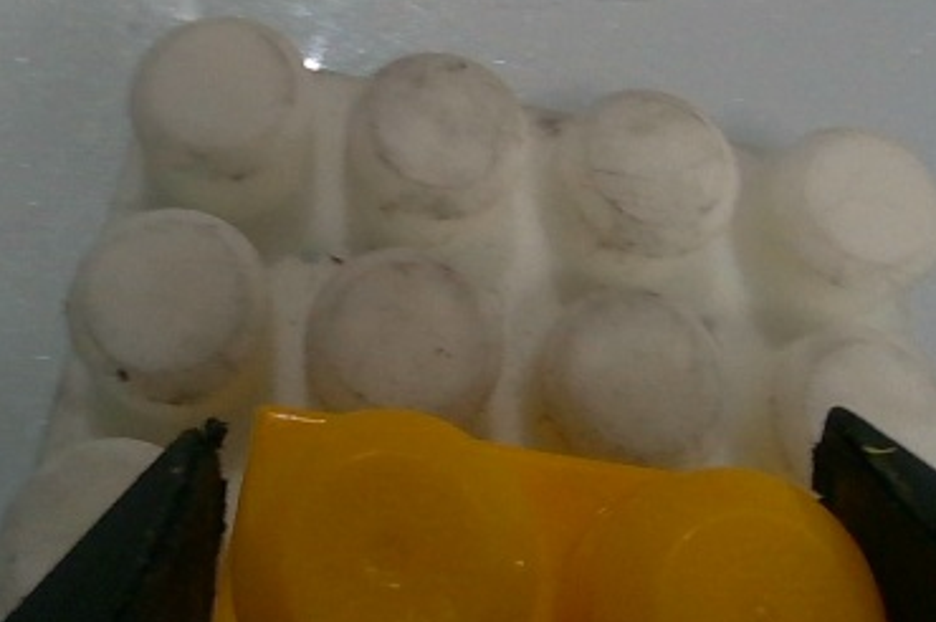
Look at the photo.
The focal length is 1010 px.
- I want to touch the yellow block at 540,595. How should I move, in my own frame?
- 3 mm right, 4 mm down, 18 mm back.
